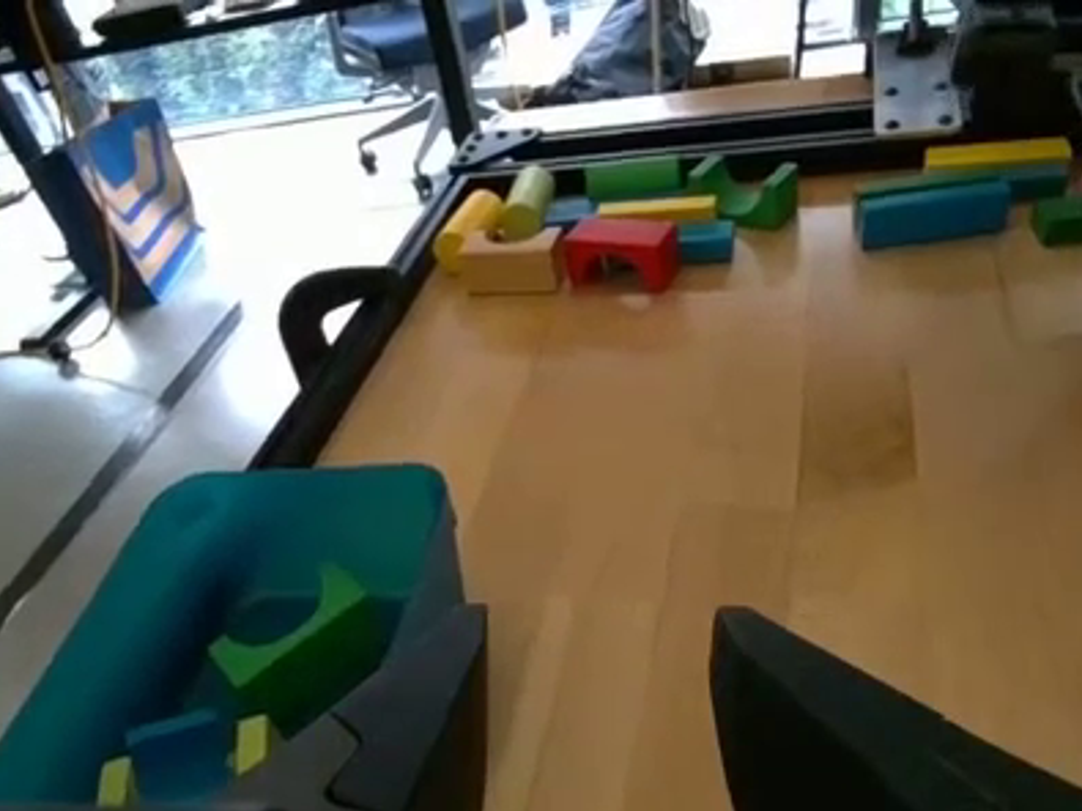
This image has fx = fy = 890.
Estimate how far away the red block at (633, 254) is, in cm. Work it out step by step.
Actual size ≈ 6.7 cm
Edge pixels: (564, 251), (676, 257)
Size in the image = √((676 - 564)² + (257 - 251)²) = 112 px
Distance from the camera = focal length · actual size / size in the image = 890 · 6.7 / 112 = 53.2 cm
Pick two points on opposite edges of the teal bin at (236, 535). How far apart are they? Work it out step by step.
Actual size ≈ 15.8 cm
Edge pixels: (29, 698), (444, 485)
Size in the image = √((444 - 29)² + (698 - 485)²) = 466 px
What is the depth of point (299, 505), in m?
0.357
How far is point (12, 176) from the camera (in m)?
3.591
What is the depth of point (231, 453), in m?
2.088
